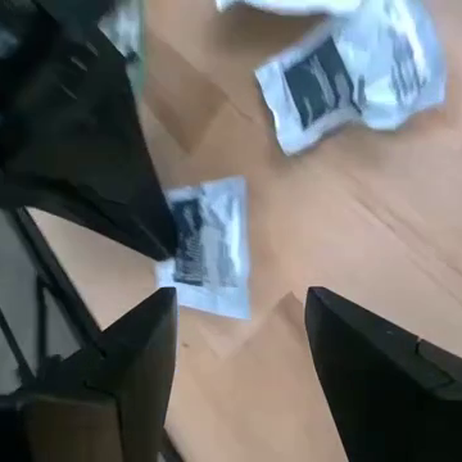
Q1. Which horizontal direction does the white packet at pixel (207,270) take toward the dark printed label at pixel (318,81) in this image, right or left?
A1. right

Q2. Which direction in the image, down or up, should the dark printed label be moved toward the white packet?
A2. down

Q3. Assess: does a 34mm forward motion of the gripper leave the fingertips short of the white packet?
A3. yes

